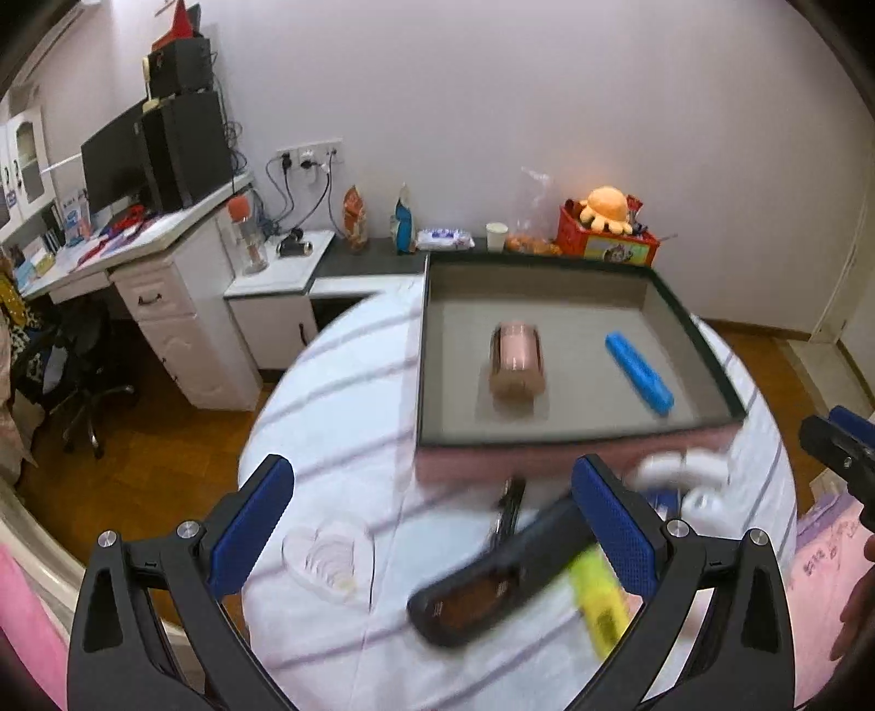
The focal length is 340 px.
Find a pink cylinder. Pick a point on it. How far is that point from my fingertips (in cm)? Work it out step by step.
Where the fingertips would meet: pixel (428, 447), depth ≈ 13.1 cm
Pink cylinder: pixel (517, 361), depth ≈ 25.0 cm
Ahead = object depth − fingertip depth = 25.0 − 13.1 = 11.9 cm
Right of the fingertips ≈ 6.8 cm
Down from the fingertips ≈ -3.3 cm
Total distance = √(ahead² + right² + down²) = √(11.9² + 6.8² + (-3.3)²) = 14.1 cm
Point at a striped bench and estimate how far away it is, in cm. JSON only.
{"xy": [339, 383], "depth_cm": 29.4}
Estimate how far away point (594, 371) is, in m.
0.299
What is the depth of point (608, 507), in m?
0.078
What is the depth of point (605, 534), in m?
0.077
